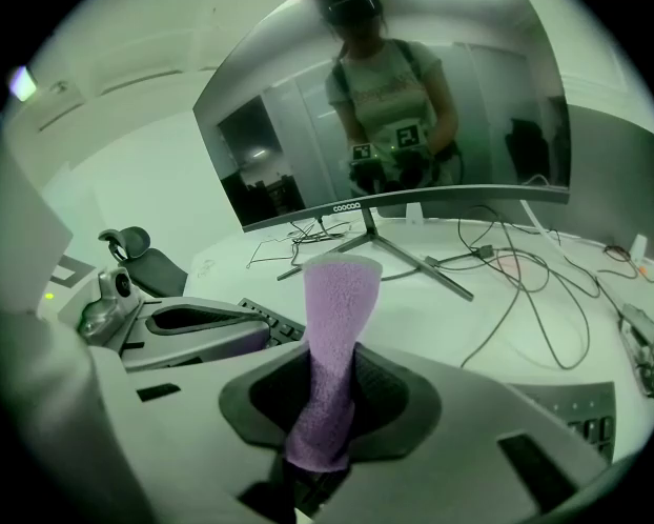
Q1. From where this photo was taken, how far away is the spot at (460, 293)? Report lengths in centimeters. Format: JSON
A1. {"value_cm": 15.6}

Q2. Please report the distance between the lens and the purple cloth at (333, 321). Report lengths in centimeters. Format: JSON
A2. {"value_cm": 9.2}

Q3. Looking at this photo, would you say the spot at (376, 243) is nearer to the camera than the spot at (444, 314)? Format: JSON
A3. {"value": false}

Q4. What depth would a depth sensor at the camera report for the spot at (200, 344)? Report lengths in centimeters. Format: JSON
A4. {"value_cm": 7.4}

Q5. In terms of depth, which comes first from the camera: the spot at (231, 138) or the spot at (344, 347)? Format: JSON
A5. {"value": "spot at (344, 347)"}

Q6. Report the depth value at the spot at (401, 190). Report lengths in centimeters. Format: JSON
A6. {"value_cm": 18.0}

